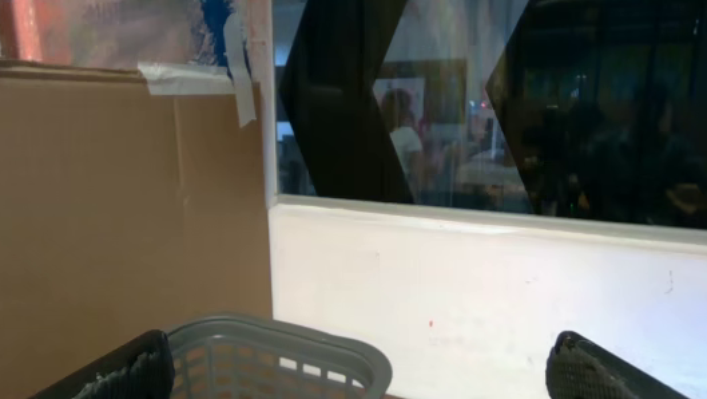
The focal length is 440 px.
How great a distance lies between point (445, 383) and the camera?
802mm

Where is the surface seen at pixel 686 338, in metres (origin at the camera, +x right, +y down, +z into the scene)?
(0.500, 0.208, 0.640)

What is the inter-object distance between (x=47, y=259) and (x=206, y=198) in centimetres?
25.8

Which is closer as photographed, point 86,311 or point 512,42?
point 86,311

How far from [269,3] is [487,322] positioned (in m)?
0.720

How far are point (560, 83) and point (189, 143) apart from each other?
0.592 metres

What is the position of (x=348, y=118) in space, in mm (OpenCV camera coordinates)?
(-10, -156, 838)

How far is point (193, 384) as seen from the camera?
0.567 meters

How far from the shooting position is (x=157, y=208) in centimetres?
63.1

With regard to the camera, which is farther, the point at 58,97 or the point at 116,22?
the point at 116,22

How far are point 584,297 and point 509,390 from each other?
21.3 cm

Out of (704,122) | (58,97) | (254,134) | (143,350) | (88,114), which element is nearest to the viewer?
(143,350)

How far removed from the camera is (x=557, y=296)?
703 mm

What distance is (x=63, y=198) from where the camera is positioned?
50.7 centimetres

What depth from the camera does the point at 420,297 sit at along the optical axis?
79.8 cm

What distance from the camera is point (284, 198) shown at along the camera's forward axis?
90.6 centimetres

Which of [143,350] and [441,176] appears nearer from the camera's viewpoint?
[143,350]

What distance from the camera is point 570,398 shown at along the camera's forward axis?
85 millimetres

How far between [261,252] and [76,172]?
0.406m

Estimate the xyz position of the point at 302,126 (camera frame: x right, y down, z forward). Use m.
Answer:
(-0.103, -0.148, 0.881)

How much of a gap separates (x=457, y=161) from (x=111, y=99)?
0.542 m

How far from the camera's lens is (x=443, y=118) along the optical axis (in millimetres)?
765

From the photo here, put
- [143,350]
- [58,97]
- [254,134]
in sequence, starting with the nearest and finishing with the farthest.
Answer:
[143,350] < [58,97] < [254,134]
